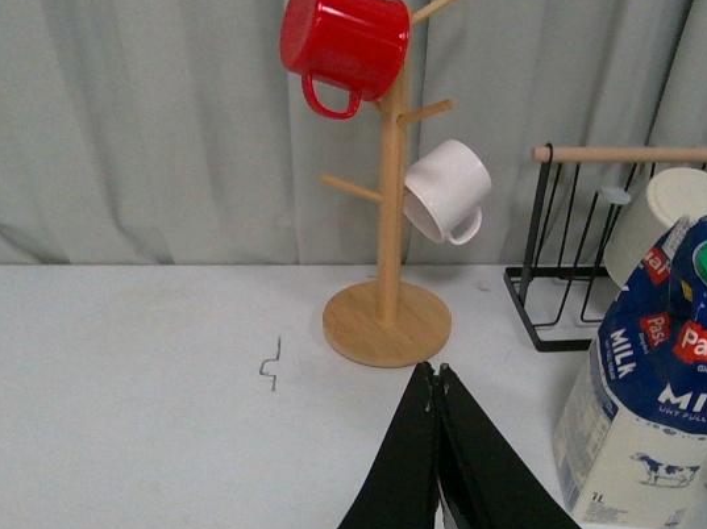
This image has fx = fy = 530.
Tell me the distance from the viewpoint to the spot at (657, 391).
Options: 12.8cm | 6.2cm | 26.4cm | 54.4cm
26.4cm
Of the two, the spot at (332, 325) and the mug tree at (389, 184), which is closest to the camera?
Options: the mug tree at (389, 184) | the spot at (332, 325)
the mug tree at (389, 184)
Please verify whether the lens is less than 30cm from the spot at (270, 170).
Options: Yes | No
No
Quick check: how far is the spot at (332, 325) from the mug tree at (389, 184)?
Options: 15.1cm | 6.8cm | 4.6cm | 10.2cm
15.1cm
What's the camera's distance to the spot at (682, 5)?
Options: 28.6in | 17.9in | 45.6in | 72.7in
17.9in
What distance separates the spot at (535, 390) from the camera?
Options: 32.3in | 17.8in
17.8in
